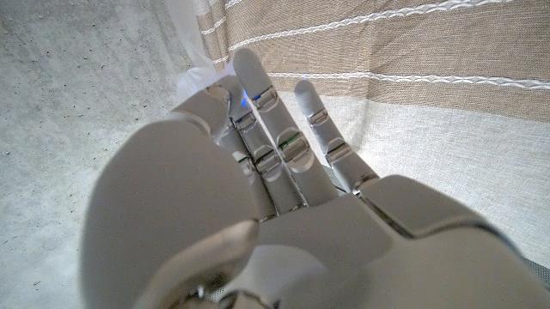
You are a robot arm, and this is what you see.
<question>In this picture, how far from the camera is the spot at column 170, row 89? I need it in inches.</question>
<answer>31.1 inches from the camera.</answer>
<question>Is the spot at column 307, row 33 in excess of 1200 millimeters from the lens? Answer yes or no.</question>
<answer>no</answer>
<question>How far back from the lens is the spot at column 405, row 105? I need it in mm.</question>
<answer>The spot at column 405, row 105 sits about 419 millimeters away.</answer>
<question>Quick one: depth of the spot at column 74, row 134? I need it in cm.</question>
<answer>I'd estimate 61.5 centimeters.</answer>
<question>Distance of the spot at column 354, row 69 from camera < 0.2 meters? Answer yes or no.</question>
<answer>no</answer>
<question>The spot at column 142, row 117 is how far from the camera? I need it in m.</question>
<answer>0.742 meters or so.</answer>
